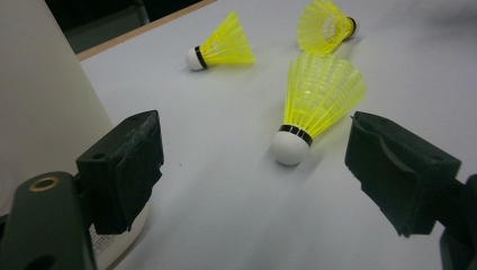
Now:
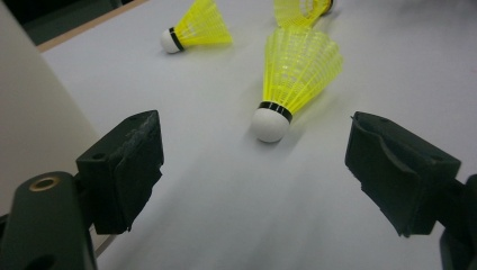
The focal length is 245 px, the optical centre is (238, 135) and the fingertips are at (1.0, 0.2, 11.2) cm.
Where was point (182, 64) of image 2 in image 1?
[205, 82]
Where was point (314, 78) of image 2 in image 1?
[336, 104]
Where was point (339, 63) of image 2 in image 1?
[361, 91]
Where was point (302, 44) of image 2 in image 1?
[325, 71]
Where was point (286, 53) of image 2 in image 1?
[309, 78]
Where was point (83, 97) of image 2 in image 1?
[111, 107]
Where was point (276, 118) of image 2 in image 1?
[296, 142]
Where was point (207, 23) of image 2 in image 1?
[232, 43]
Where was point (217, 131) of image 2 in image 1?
[236, 150]
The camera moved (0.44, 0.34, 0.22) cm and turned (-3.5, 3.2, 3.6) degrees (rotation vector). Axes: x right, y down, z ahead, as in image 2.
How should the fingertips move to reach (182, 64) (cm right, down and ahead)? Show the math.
Same point in image 1: (205, 82)
Lens distortion: small
Without the rotation = (205, 82) rotated by (3.5, -3.2, -3.6) degrees = (187, 68)
Parallax in x = 187 − 182 = 5 px, too small to triangulate
Depth by eye ≈ 27.8 cm
Right of the camera = (x − centre x) × depth / focal length = (182 − 238) × 27.8 / 245 = -6.4 cm
Down from the camera = (y − centre y) × depth / focal length = (64 − 135) × 27.8 / 245 = -8.1 cm
Offset = (right, down, depth) − fingertips = (-6.4, -8.1, 27.8) − (1.0, 0.2, 11.2) = (-7.4, -8.3, 16.6) cm
Between the fingers? no
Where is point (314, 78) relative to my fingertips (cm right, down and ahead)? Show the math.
Same point in image 1: (336, 104)
Lens distortion: small
Without the rotation = (336, 104) rotated by (3.5, -3.2, -3.6) degrees = (319, 84)
Parallax in y = 84 − 78 = 6 px, too small to triangulate
Depth by eye ≈ 18.6 cm
Right of the camera = (x − centre x) × depth / focal length = (314 − 238) × 18.6 / 245 = 5.8 cm
Down from the camera = (y − centre y) × depth / focal length = (78 − 135) × 18.6 / 245 = -4.3 cm
Offset = (right, down, depth) − fingertips = (5.8, -4.3, 18.6) − (1.0, 0.2, 11.2) = (4.8, -4.5, 7.4) cm
Between the fingers? no
